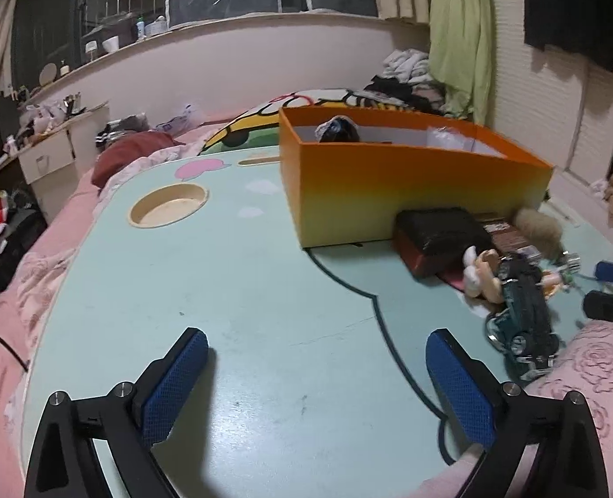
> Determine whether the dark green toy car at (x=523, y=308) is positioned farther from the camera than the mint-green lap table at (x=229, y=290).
no
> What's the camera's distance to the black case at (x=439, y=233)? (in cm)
Somewhere near 14.4 cm.
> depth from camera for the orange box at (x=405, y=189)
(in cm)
Looks like 15.3 cm.
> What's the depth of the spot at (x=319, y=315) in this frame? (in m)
Its depth is about 0.133 m.
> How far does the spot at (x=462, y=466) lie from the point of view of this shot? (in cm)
About 6.5 cm from the camera.
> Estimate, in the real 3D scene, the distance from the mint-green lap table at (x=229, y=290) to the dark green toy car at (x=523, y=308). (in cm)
Somewhere around 15.3 cm.
